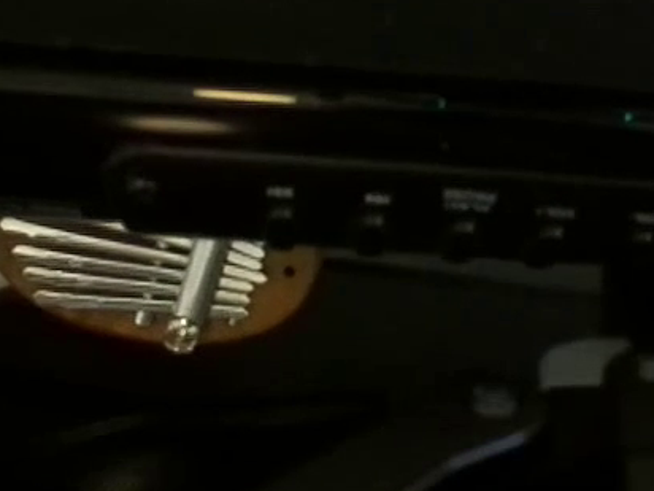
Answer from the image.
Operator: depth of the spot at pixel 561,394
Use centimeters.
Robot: 13.0cm
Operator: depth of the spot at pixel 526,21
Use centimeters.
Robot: 15.9cm
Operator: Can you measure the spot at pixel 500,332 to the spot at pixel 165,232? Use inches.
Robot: 4.6in
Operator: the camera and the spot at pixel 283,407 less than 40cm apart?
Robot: Yes
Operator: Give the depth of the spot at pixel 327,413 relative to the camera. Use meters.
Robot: 0.282m
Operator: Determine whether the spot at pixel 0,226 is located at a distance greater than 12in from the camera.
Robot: No
